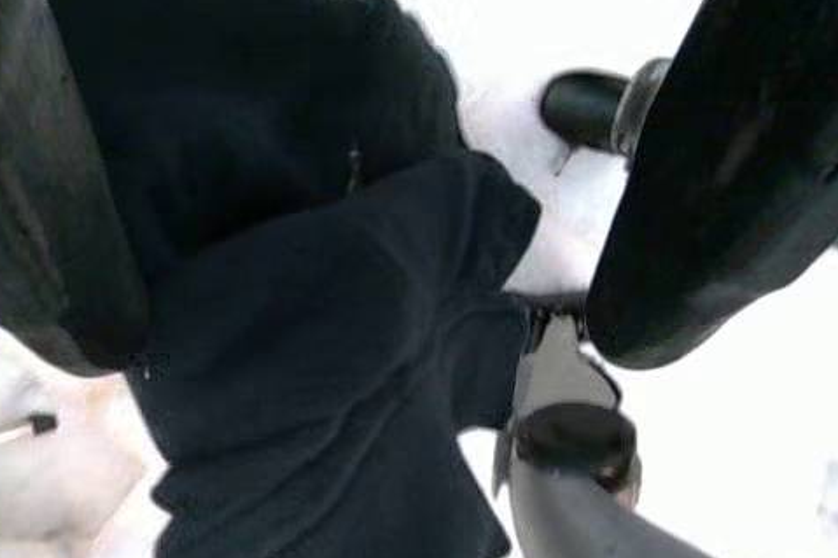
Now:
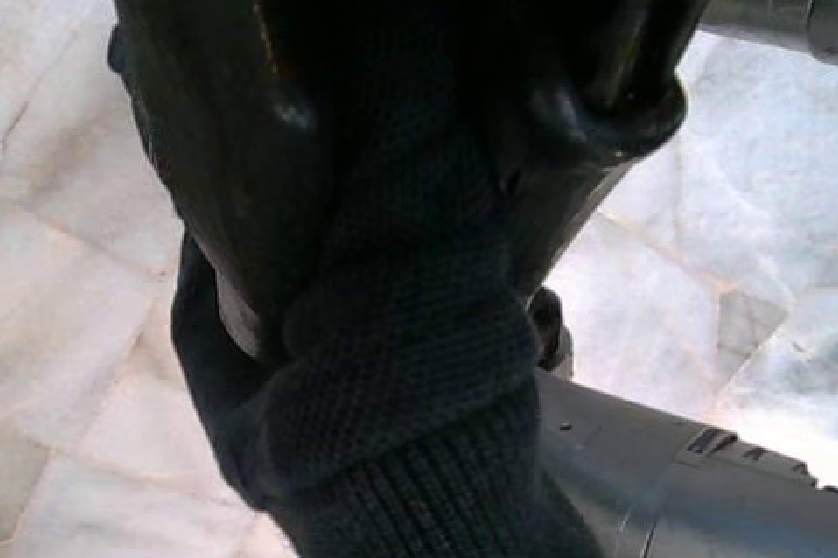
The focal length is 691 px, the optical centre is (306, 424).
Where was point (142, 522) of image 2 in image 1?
hidden
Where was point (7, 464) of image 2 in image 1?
[108, 472]
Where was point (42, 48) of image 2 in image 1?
hidden
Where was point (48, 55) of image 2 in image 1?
hidden
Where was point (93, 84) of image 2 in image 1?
hidden
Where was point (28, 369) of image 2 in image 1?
hidden
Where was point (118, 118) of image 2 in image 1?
hidden
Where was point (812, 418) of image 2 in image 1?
out of view
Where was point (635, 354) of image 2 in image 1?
[731, 499]
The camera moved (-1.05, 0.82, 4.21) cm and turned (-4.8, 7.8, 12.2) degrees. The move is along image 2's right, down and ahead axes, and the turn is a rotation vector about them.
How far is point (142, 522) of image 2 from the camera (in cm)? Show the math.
Same point in image 1: hidden, so can't triangulate
Depth by eye ≈ 92.0 cm
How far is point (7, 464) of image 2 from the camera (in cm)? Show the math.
Same point in image 1: (108, 472)
Lens distortion: small
Without the rotation = (108, 472) rotated by (4.8, -7.8, -12.2) degrees = (13, 468)
Disparity in x = 13 − 7 = 6 px, too small to triangulate
Depth by eye ≈ 85.8 cm
